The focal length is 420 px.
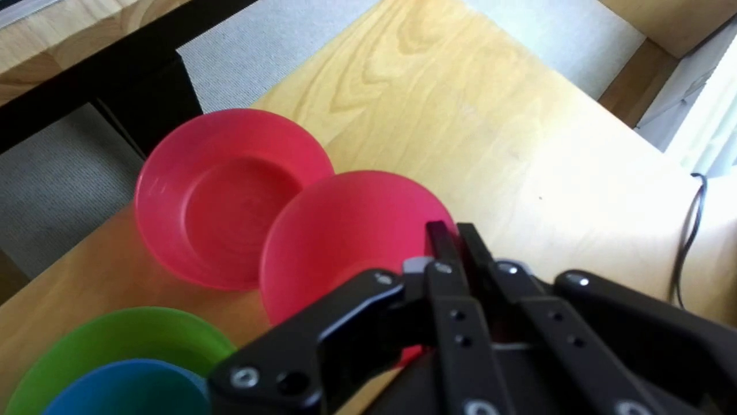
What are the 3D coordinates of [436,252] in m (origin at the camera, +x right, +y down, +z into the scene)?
(0.022, 0.015, 0.143)

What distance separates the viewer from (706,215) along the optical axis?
1.187ft

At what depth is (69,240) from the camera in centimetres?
100.1

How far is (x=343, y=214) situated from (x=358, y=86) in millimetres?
198

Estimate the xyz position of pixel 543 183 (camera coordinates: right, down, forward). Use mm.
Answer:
(142, -21, 348)

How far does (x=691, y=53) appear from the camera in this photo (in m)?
1.445

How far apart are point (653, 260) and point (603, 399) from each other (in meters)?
0.328

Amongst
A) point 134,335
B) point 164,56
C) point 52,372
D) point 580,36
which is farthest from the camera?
point 580,36

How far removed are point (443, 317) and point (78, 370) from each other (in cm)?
22.1

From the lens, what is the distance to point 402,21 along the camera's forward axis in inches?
14.98

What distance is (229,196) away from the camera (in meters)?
0.301

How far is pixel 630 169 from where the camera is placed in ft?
1.201

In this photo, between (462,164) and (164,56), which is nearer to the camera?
(462,164)

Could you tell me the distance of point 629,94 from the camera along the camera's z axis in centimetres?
143.0

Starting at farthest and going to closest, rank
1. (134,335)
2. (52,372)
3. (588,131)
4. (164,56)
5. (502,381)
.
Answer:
(164,56)
(588,131)
(134,335)
(52,372)
(502,381)

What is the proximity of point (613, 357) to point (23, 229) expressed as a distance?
1.255 m

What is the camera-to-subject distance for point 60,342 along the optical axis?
21.3 centimetres

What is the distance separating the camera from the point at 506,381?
0.085 meters

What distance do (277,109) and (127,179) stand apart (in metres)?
0.909

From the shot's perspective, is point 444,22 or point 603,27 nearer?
point 444,22

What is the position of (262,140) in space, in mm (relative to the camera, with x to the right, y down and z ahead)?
(-76, -48, 297)

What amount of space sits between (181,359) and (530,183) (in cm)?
28.5

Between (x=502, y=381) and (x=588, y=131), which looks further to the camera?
(x=588, y=131)
